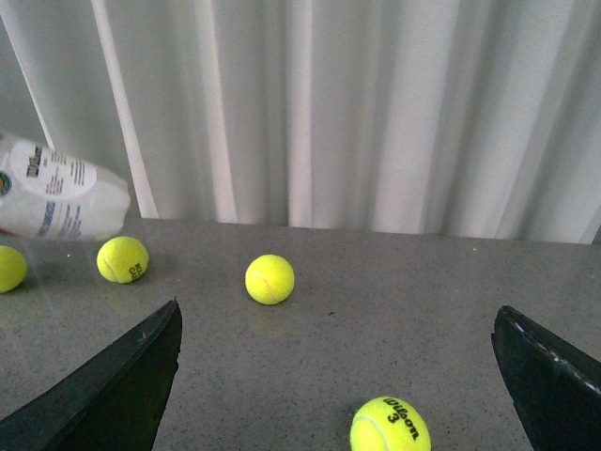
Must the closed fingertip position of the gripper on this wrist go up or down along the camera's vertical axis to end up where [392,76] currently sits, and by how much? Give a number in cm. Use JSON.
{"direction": "up", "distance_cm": 26.0}

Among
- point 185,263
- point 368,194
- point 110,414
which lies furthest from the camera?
point 368,194

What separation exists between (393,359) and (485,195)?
37.8 centimetres

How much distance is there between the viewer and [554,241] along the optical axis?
701mm

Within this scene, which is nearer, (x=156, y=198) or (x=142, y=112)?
(x=142, y=112)

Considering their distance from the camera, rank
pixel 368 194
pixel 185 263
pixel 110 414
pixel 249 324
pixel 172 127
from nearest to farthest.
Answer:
pixel 110 414, pixel 249 324, pixel 185 263, pixel 172 127, pixel 368 194

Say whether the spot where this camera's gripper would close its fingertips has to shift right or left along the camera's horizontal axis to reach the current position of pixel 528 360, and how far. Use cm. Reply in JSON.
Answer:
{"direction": "right", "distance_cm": 4.4}

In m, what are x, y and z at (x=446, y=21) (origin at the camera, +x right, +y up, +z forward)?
(0.204, 0.292, 0.519)

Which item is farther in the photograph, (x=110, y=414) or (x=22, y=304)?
(x=22, y=304)

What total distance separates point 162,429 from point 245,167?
1.414 ft

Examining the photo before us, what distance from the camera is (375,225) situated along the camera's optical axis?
0.720 m

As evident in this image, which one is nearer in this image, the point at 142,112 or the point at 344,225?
the point at 142,112

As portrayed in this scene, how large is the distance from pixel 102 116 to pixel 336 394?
0.593 metres

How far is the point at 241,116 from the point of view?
0.614m

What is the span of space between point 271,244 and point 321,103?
0.251 metres

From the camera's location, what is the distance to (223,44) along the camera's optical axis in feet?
1.786

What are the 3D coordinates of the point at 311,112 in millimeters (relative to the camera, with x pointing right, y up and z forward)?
(16, 187, 594)

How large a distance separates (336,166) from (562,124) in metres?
0.375

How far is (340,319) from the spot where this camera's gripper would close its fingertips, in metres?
0.413

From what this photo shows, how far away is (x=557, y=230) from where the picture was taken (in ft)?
2.282

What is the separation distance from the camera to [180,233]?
689 mm

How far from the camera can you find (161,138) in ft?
2.134

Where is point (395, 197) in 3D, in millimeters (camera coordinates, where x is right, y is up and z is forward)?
(173, 59, 681)

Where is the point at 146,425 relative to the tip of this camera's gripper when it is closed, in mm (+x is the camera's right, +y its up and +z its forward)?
(-42, -21, -18)

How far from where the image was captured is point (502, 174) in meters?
0.632

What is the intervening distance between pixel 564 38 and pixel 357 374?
537mm

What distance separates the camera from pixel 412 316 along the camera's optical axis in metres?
0.507
